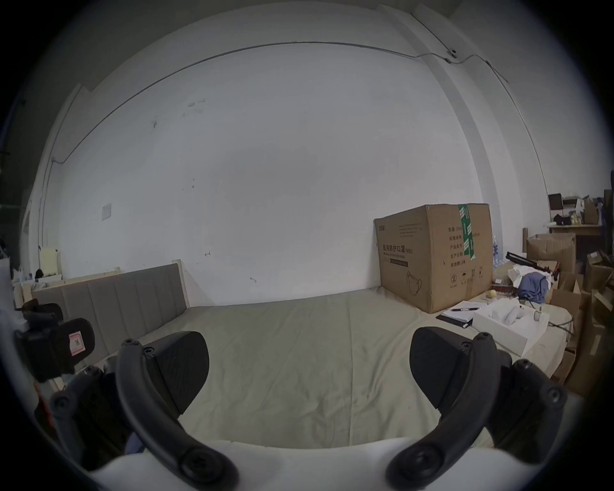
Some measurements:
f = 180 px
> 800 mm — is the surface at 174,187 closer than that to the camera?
No.
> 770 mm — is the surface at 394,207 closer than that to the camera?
No.
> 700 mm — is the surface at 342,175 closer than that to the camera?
No.
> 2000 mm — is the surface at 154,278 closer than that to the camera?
Yes.
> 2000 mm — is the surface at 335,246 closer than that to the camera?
Yes.
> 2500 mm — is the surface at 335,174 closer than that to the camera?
Yes.
